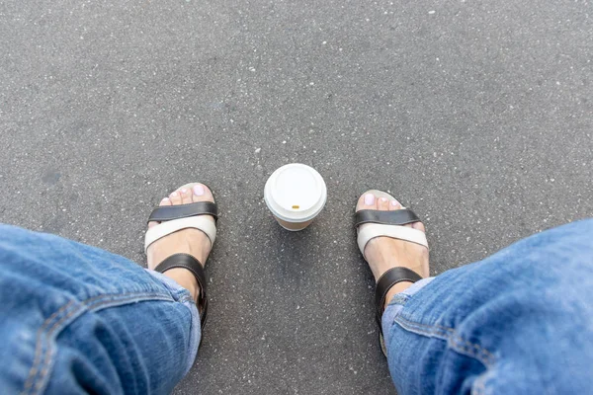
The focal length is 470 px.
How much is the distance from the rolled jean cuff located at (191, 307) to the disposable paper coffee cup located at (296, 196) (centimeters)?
18.2 centimeters
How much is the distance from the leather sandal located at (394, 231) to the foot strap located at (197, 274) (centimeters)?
28.4 centimeters
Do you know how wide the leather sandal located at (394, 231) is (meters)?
0.096 meters
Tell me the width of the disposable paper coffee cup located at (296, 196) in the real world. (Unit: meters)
0.084 meters
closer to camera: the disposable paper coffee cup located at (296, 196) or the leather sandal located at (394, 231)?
the disposable paper coffee cup
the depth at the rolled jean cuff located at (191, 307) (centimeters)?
55.1 centimeters
